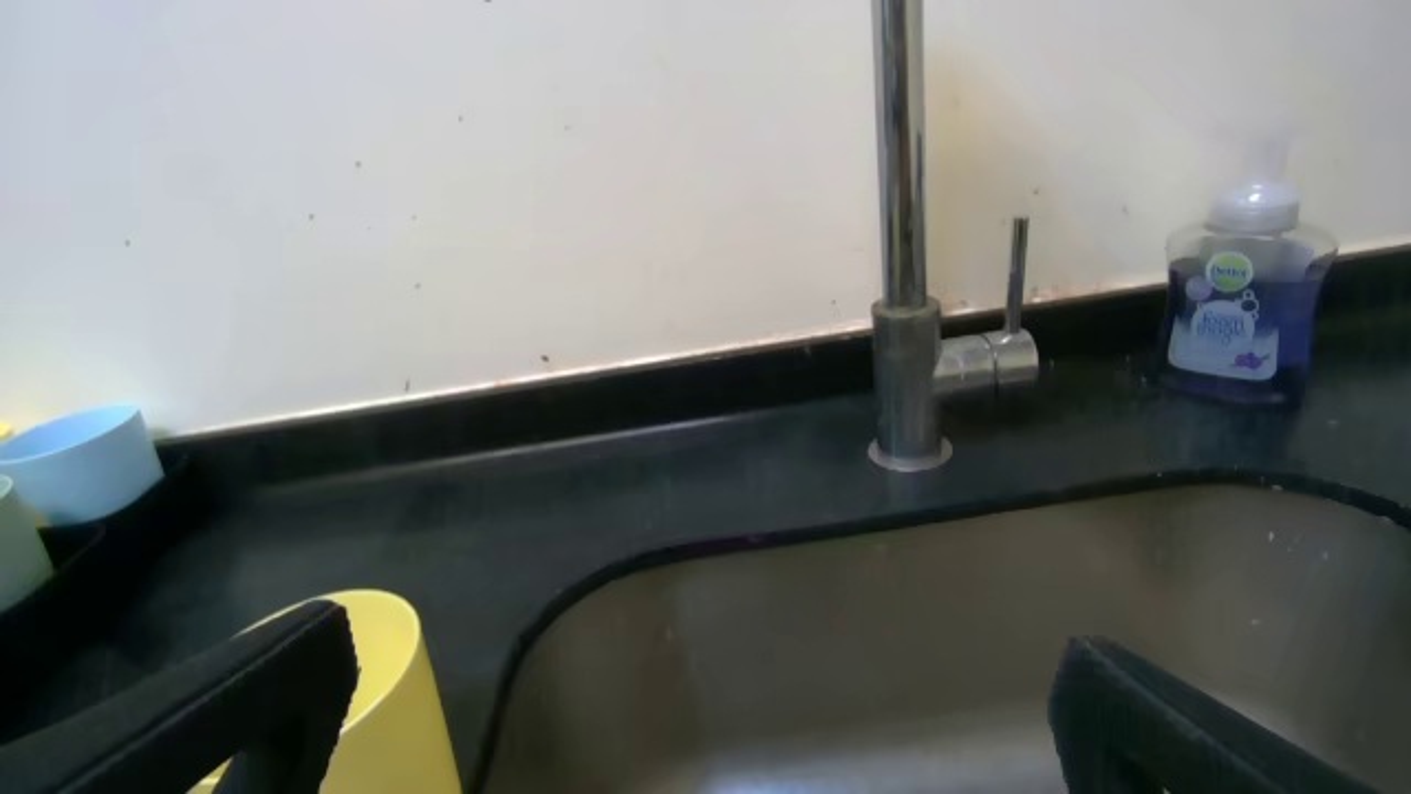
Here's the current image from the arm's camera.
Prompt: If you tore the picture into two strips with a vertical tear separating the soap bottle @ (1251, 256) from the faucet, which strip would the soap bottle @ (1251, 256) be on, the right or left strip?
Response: right

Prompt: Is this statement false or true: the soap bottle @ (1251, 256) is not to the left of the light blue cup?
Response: true

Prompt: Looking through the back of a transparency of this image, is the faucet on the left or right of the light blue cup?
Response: left

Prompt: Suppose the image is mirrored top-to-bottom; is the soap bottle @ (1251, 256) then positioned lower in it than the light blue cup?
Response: yes

